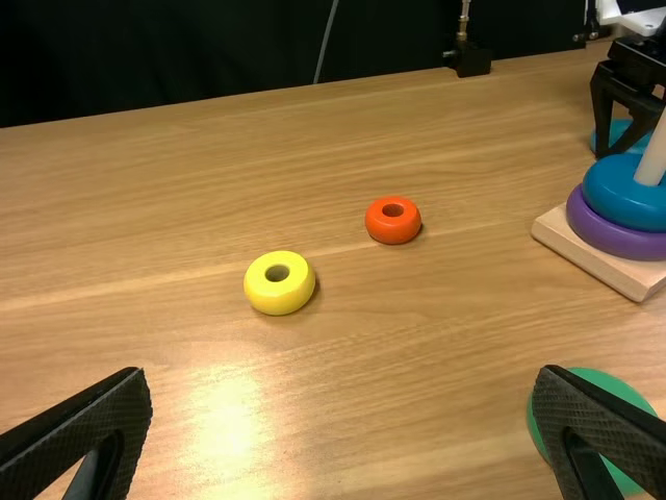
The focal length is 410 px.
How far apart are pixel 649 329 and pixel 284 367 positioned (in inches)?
8.71

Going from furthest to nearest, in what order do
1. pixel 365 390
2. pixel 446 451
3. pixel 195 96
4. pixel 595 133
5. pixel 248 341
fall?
pixel 195 96
pixel 595 133
pixel 248 341
pixel 365 390
pixel 446 451

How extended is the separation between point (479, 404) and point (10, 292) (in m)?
0.34

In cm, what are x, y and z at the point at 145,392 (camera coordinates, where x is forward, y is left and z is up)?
(8.0, 3.8, -2.9)

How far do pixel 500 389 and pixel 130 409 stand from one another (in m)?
0.20

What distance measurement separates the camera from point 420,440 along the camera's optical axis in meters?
0.21

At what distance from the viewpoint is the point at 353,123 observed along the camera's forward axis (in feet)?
1.57

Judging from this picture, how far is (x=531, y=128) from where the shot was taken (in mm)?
437

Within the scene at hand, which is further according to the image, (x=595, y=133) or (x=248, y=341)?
(x=595, y=133)

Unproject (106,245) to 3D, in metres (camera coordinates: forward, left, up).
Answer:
(0.345, 0.196, 0.002)

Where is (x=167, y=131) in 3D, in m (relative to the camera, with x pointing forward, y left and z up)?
(0.502, 0.210, 0.144)

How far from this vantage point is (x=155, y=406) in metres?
0.23

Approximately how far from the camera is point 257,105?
1.770 ft

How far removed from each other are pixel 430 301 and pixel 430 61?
587mm

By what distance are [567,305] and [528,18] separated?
2.062ft

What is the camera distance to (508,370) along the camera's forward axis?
0.758 feet

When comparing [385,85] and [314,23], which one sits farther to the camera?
[314,23]

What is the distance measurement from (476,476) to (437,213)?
0.672 ft

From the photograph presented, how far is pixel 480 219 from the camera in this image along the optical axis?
332mm

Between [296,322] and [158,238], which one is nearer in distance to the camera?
[296,322]

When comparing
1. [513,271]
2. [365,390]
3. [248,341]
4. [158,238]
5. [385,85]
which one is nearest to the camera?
[365,390]

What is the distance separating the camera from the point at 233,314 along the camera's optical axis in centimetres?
27.8

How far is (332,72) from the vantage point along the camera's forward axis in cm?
71.6
